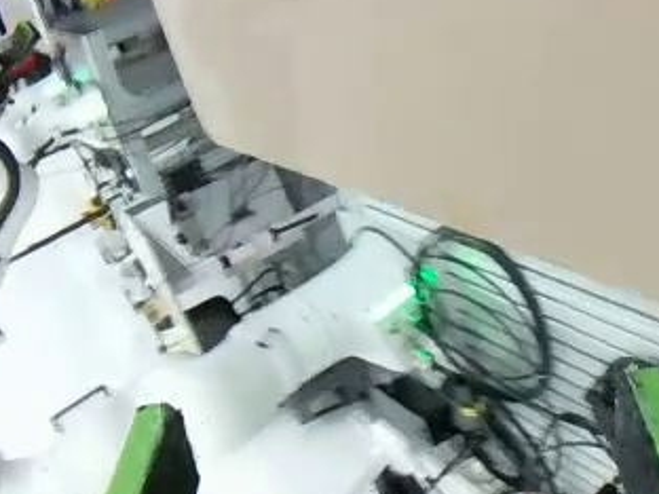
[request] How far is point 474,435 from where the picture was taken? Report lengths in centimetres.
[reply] 113.0 centimetres
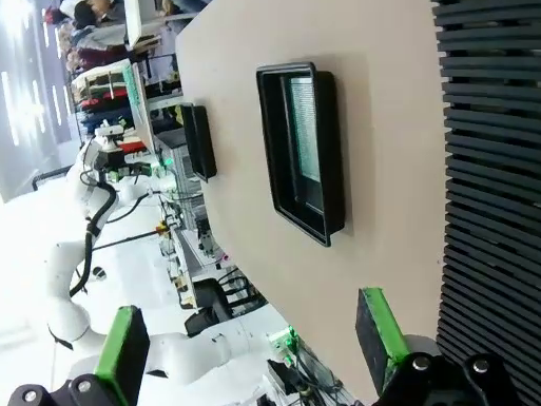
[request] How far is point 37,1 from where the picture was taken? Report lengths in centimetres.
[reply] 570.0 centimetres
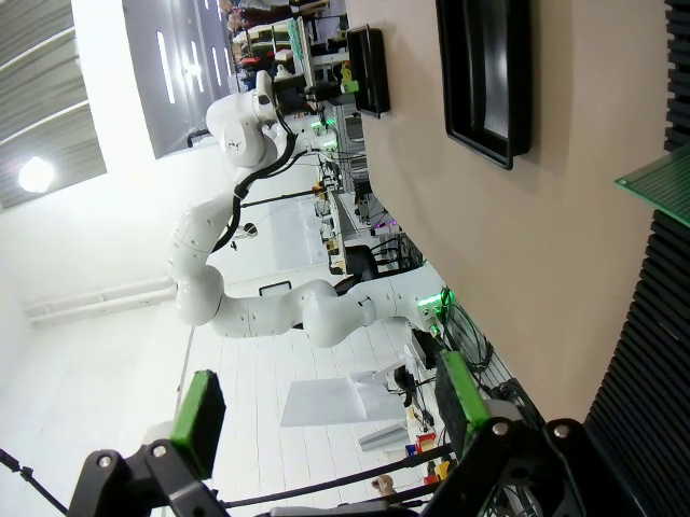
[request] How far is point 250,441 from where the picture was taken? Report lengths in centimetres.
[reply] 281.8 centimetres
